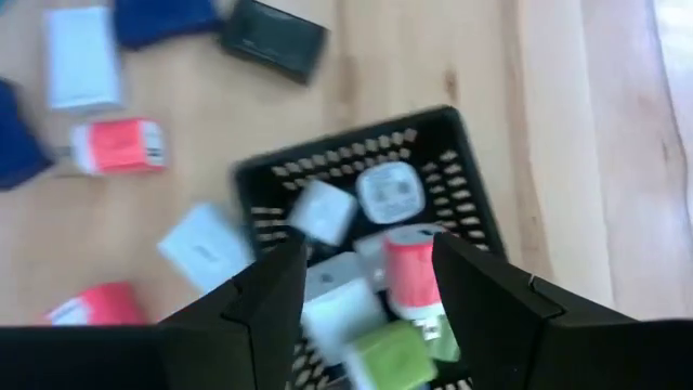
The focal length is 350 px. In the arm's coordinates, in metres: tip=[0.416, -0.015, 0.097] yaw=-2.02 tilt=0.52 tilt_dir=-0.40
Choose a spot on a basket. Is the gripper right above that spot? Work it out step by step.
Basket: at (419, 140)
Where the gripper would land: (370, 254)
Error right in the image: about 0.027 m
Error up in the image: about 0.060 m
Image right, in the arm's axes = (cos(yaw), sin(yaw)) = (cos(-2.02), sin(-2.02)) = (-0.434, -0.901)
Image up, in the arm's axes = (-sin(yaw), cos(yaw)) = (0.901, -0.434)
Move = error right * image right + error up * image up = 0.027 * (-0.434, -0.901) + 0.060 * (0.901, -0.434) = (0.042, -0.050) m
New position = tip + move = (0.416, -0.015) + (0.042, -0.050) = (0.458, -0.065) m
Length of the move = sqrt(0.042^2 + (-0.050)^2) = 0.065 m
Lined up (within 0.02 m)? 0.065 >= 0.02, so no
